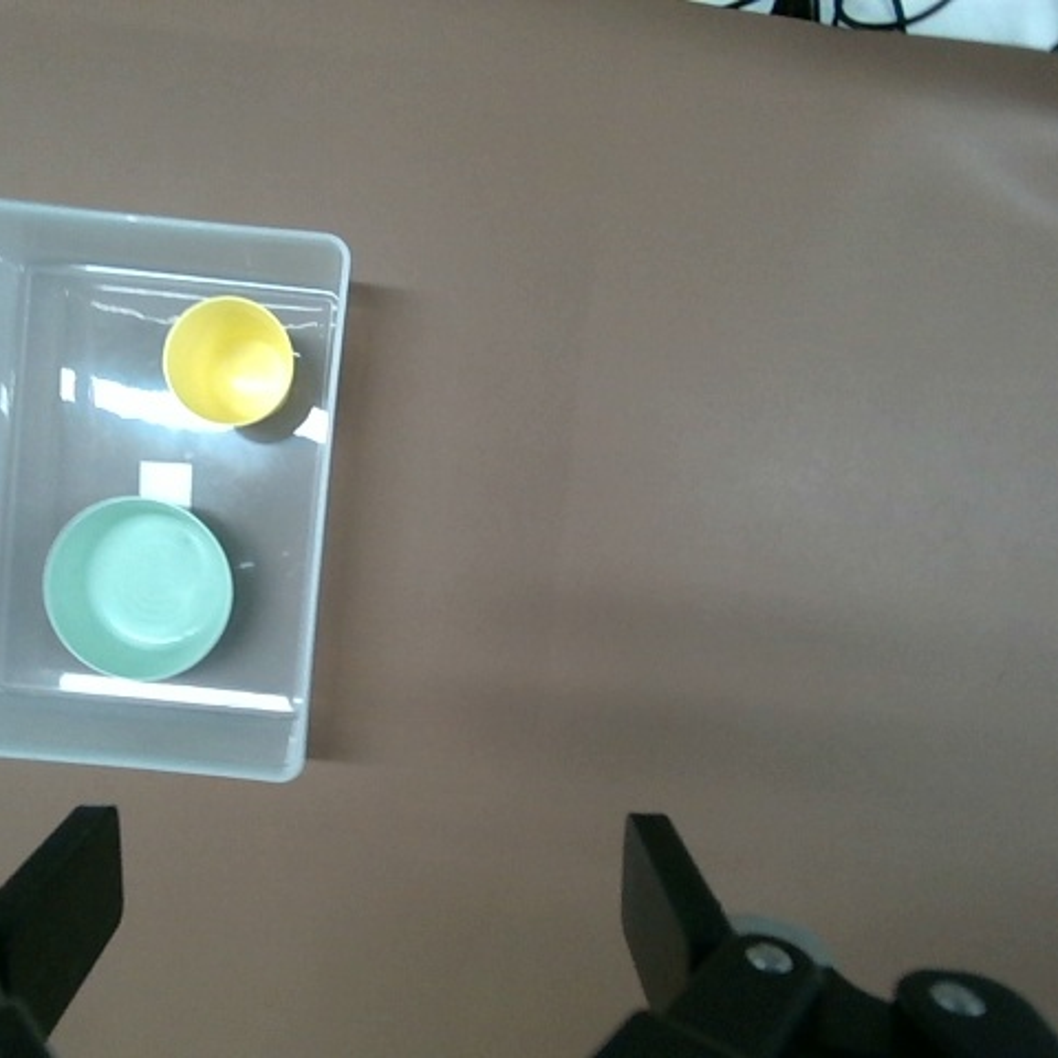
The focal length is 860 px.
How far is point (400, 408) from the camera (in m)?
0.594
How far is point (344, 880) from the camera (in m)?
0.610
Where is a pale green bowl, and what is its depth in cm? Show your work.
Position in the image: (139, 585)
Edges: (120, 678), (156, 501)
Size in the image = sqrt((156 - 120)^2 + (678 - 501)^2) = 181 px
Actual size: about 12.3 cm
Distance = focal length * actual size / size in the image = 860 * 12.3 / 181 = 58.4 cm
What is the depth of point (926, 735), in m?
0.619
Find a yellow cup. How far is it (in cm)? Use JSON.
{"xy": [225, 360], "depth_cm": 58.3}
